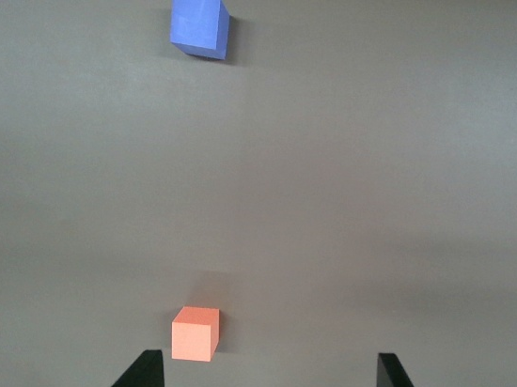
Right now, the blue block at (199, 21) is 45 centimeters from the gripper tips.
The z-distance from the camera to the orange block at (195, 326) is 56 centimeters.
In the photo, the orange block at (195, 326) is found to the left of the gripper.
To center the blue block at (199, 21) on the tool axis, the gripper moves 11 centimeters left and 28 centimeters up.
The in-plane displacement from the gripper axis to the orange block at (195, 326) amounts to 14 centimeters left and 14 centimeters down.
